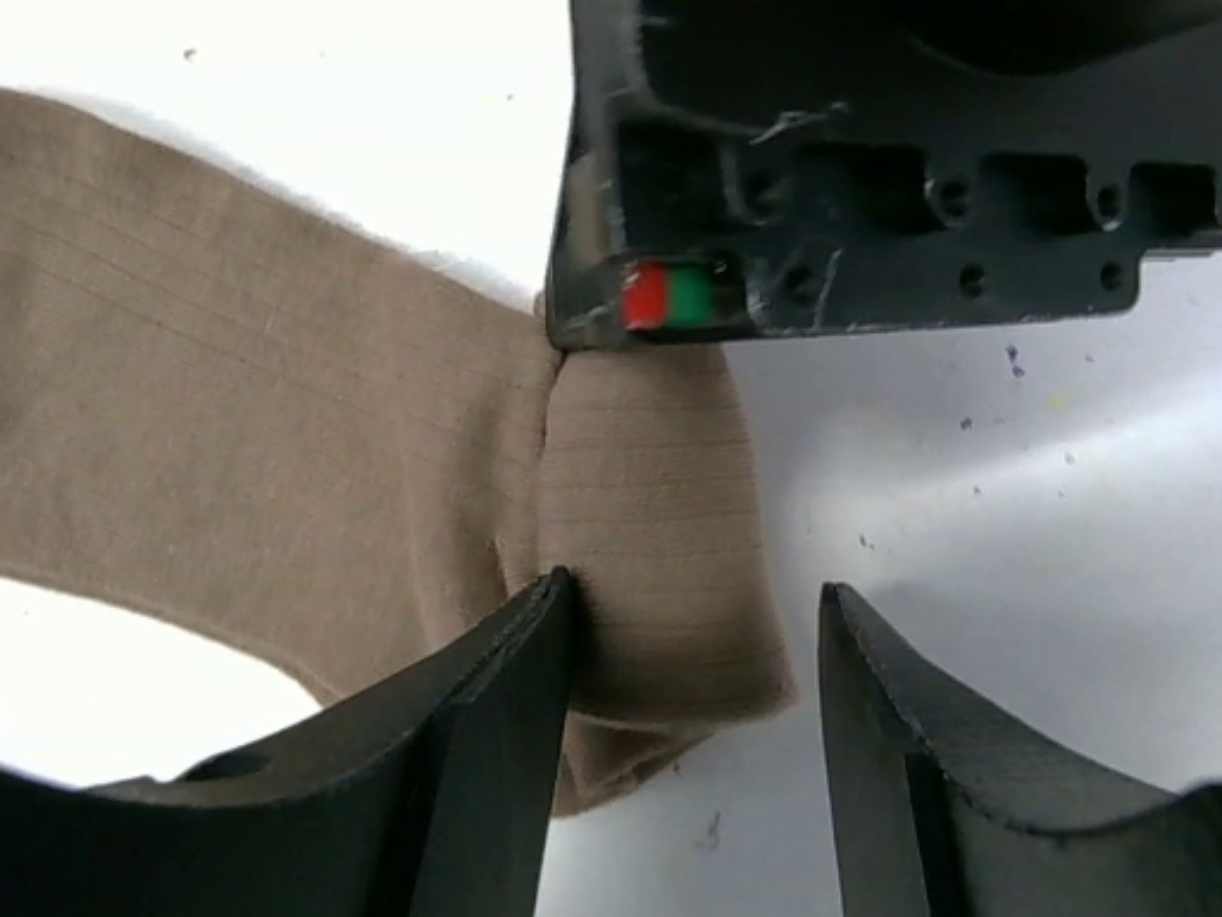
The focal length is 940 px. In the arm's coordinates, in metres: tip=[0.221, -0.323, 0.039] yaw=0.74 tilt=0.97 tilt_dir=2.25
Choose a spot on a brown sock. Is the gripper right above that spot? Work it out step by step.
Brown sock: at (267, 437)
Spot straight below the gripper: (695, 600)
Offset right in the picture: about -0.079 m
Offset up in the picture: about 0.029 m
Picture right, in the arm's axes = (cos(yaw), sin(yaw)) = (cos(0.74), sin(0.74)) = (0.738, 0.674)
Picture up, in the arm's axes = (-sin(yaw), cos(yaw)) = (-0.674, 0.738)
Move = offset right * picture right + offset up * picture up = -0.079 * (0.738, 0.674) + 0.029 * (-0.674, 0.738) = (-0.078, -0.032) m
Goal = tip + move = (0.221, -0.323) + (-0.078, -0.032) = (0.143, -0.355) m
Length of the move = sqrt((-0.078)^2 + (-0.032)^2) = 0.084 m
Lined up (within 0.02 m)? 0.084 >= 0.02, so no
